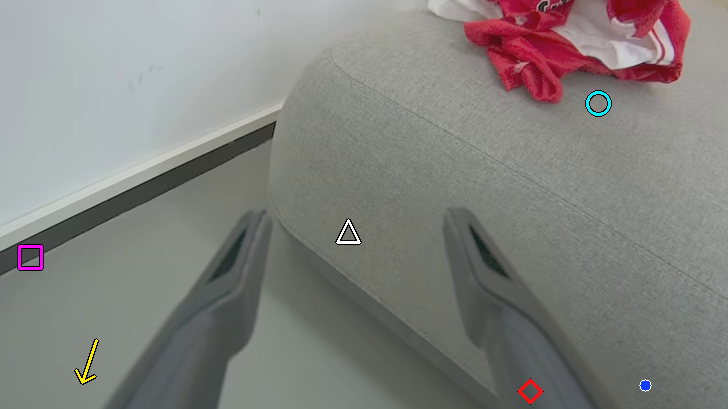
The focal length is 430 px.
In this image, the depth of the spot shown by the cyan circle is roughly 41.4 cm.
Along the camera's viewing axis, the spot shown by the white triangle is 47.1 cm out.
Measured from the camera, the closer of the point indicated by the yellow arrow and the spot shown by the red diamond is the spot shown by the red diamond.
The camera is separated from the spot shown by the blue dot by 35.3 cm.
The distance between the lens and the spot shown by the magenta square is 53.7 cm.
